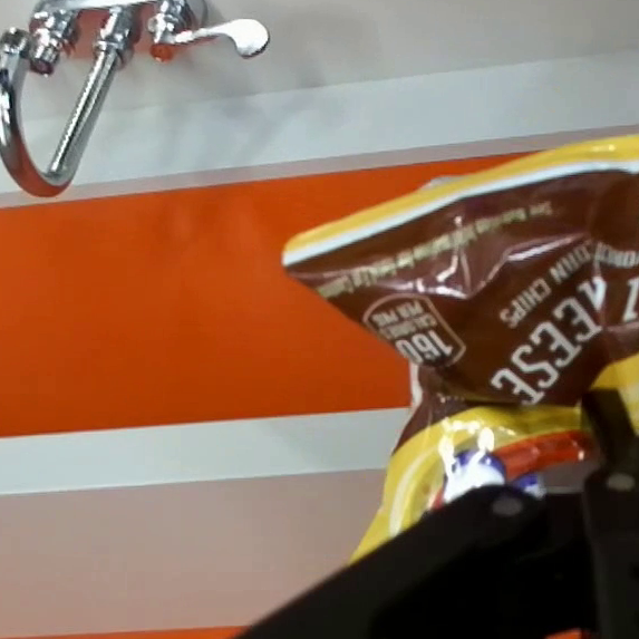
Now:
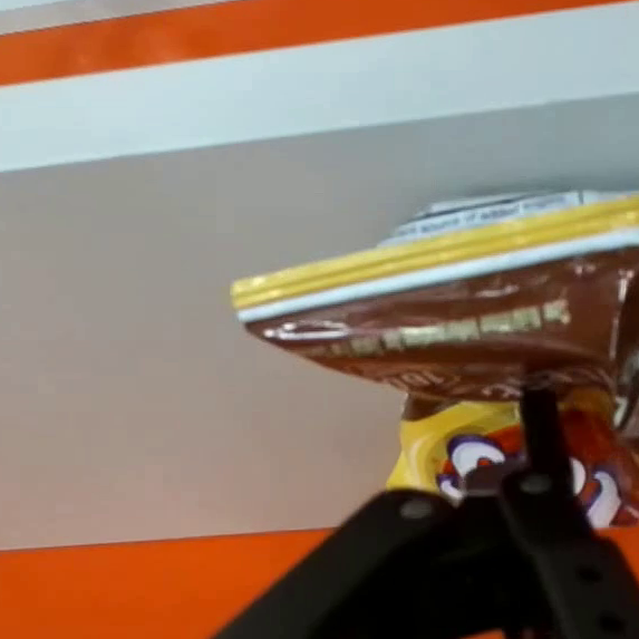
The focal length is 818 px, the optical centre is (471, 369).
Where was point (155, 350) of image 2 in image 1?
[318, 538]
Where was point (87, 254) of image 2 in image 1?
[299, 503]
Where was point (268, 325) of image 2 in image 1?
moved
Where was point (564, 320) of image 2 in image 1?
moved
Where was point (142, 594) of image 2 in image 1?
out of view
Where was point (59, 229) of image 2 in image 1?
[289, 495]
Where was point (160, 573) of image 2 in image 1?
out of view
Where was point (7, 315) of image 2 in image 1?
[242, 524]
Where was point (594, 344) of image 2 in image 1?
moved
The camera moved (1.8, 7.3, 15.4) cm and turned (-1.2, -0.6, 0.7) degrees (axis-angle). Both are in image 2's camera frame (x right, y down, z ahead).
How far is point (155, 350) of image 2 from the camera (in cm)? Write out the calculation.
Match in image 1: (318, 538)
Lens distortion: small
Without the rotation = (318, 538) rotated by (1.2, 0.6, -0.7) degrees = (329, 522)
Shift in x = 329 - 155 = 174 px
Pixels from centre = 329 - 471 = -142 px
Depth = (focal length · move right - pixels from centre · move ahead) / shift = (818 · 1.8 - (-142) · 15.4) / 174 = (1472.4 - (-2186.8)) / 174 = 3659.2 / 174 = 21.0 cm
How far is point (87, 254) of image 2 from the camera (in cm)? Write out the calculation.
Match in image 1: (299, 503)
Lens distortion: small
Without the rotation = (299, 503) rotated by (1.2, 0.6, -0.7) degrees = (310, 487)
Shift in y = 487 - 254 = 233 px
Pixels from centre = 487 - 369 = 118 px
Depth = (focal length · move down - pixels from centre · move ahead) / shift = (818 · 7.3 - 118 · 15.4) / 233 = (5971.4 - 1817.2) / 233 = 4154.2 / 233 = 17.8 cm
